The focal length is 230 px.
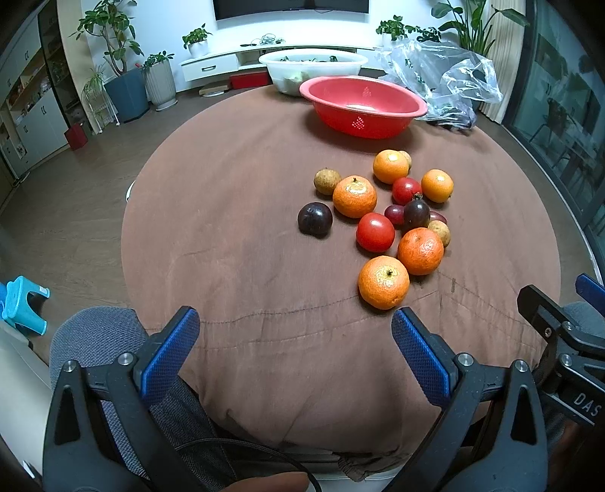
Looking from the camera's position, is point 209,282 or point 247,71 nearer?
point 209,282

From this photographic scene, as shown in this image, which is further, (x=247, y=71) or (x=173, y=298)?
(x=247, y=71)

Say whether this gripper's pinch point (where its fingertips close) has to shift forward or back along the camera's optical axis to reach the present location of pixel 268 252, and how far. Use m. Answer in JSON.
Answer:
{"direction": "forward", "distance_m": 0.065}

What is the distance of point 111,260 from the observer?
812 mm

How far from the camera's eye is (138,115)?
1711mm

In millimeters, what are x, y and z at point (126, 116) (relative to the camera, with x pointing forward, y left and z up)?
(1667, 1731, 1302)

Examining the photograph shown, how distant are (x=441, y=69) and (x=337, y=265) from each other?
0.529 metres

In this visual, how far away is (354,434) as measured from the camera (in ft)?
0.359

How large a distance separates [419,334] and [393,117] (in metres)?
0.250

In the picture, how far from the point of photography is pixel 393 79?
13.52 inches

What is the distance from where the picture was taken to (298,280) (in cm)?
17.9

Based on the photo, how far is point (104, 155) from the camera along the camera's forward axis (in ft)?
4.613

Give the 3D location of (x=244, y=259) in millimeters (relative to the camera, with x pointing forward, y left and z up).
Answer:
(192, 43, -13)

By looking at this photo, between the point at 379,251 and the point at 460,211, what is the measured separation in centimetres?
13.0

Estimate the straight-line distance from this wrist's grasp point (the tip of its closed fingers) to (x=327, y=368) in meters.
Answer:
0.054

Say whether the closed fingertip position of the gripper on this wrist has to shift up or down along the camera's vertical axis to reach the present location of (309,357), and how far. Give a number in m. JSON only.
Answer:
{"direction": "down", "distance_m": 0.042}

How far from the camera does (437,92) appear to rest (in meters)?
0.298

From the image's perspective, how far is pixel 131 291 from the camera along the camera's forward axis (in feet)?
0.581

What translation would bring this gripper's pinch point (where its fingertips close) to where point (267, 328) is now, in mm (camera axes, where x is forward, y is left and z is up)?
(27, 19, -26)

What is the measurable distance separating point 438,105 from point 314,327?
0.383 m

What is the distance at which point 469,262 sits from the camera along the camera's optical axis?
177 millimetres

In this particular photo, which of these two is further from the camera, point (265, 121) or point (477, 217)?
point (265, 121)

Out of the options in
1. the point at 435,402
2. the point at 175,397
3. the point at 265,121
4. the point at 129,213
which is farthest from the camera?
the point at 265,121

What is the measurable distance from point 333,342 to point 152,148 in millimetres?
1697

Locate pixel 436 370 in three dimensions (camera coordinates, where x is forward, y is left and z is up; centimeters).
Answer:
(6.2, -5.0, -4.5)

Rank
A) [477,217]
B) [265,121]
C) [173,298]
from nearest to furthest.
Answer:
[173,298] → [477,217] → [265,121]
